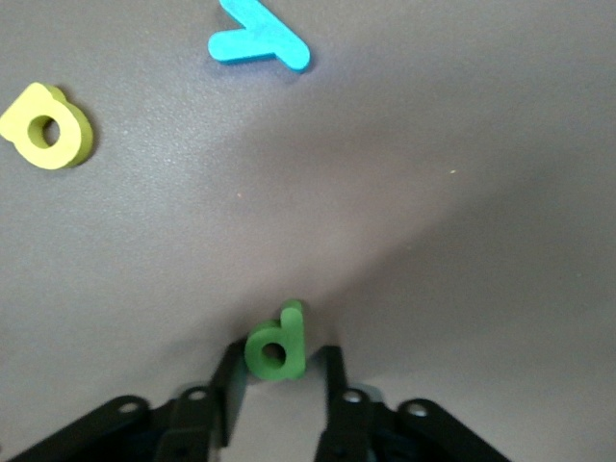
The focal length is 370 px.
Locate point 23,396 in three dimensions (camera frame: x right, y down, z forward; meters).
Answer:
(-0.126, 0.072, 0.162)

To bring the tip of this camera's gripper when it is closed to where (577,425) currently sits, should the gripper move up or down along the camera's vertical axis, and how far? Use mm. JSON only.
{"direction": "down", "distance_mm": 25}

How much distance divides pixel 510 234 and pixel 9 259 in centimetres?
19.6

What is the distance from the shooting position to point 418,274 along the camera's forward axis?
0.478 ft

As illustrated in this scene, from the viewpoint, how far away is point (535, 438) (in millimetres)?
164

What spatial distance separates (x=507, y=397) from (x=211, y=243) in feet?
0.463

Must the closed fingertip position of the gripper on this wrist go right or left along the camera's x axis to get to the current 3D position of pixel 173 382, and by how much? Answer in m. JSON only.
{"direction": "left", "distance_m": 0.048}

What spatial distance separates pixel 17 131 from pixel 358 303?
13.7 centimetres

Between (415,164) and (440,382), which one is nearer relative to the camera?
(415,164)

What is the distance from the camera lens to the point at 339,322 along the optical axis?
151mm

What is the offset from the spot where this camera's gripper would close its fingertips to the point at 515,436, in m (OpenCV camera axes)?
(0.102, 0.031, 0.000)

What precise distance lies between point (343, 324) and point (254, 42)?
0.356 feet

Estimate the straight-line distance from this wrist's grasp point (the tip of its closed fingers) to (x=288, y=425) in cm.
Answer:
2.6

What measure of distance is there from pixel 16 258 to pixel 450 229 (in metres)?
0.170

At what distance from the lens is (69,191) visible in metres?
0.139

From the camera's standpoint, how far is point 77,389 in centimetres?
16.1

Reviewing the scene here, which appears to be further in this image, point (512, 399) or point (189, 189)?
point (512, 399)

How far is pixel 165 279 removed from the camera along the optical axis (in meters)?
0.148

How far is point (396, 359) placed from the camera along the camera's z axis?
0.509ft

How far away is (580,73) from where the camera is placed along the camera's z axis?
0.417 feet

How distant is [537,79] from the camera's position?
12.8cm

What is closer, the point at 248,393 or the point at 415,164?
the point at 415,164

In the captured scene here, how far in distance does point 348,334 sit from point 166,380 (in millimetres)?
81

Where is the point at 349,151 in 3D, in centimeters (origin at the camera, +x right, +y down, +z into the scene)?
(1.4, -2.9, 13.5)

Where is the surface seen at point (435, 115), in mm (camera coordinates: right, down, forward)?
(44, -42, 131)
